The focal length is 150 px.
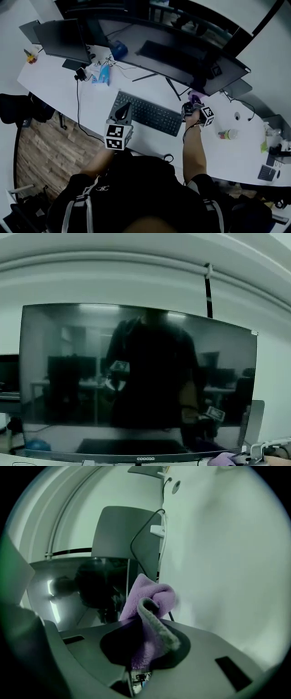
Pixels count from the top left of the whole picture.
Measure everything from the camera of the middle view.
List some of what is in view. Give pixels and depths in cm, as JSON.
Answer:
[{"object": "monitor", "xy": [134, 380], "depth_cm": 33.8}]

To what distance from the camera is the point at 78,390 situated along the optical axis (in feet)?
1.02

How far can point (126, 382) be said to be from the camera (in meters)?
0.33

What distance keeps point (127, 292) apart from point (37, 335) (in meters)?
0.65

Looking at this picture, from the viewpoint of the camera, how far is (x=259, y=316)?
1.05 m

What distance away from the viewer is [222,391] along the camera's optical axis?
0.38 m

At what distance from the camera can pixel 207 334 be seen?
392 mm

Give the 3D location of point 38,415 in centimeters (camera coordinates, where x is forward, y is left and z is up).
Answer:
(28.4, 25.7, -14.3)

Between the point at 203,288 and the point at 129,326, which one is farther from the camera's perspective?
the point at 203,288

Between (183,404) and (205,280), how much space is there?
937 millimetres

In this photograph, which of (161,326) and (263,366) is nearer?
(161,326)

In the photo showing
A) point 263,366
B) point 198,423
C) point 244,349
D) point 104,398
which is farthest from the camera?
point 263,366

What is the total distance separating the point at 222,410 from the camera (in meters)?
0.37

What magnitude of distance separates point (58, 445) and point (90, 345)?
0.26 m

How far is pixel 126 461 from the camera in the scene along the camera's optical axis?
12.17 inches

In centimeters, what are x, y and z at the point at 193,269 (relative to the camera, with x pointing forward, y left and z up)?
(98.0, -30.7, 52.7)

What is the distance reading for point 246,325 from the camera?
100.5cm

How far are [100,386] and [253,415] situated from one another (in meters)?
0.64
